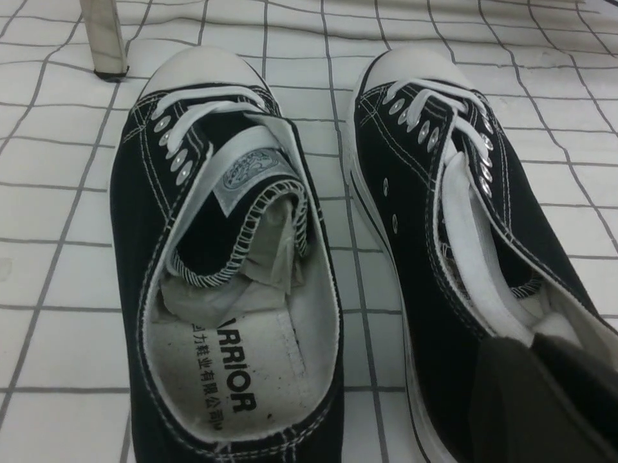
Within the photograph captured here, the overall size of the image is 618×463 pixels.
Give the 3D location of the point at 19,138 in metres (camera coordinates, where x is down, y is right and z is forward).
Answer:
(-0.054, -0.167, 0.335)

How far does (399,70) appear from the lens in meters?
0.326

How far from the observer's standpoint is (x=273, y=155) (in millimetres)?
208

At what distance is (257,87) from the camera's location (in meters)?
0.300

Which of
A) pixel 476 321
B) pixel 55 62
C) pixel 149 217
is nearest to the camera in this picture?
pixel 476 321

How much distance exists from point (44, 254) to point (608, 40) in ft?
1.535

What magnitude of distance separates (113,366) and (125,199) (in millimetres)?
69

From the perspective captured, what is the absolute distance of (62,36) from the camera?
423 mm

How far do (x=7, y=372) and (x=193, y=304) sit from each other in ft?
0.276

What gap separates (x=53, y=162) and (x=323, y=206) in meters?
0.152

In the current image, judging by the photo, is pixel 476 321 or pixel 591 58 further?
pixel 591 58

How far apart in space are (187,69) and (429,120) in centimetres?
13.0

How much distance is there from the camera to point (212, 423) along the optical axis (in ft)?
0.663

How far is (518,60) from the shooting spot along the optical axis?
456 millimetres

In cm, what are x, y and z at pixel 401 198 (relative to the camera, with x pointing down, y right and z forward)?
(-1.4, 3.9, 24.6)

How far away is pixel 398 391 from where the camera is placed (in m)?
0.241

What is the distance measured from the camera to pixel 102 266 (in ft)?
0.899

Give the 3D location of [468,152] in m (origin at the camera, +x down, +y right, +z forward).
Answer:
(-0.034, 0.068, 0.249)

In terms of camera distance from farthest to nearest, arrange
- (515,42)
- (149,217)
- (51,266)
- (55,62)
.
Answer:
(515,42) → (55,62) → (51,266) → (149,217)

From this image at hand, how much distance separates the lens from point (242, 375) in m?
0.216

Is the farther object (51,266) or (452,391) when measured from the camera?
(51,266)

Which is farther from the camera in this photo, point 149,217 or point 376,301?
point 376,301

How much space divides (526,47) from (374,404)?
1.158 ft
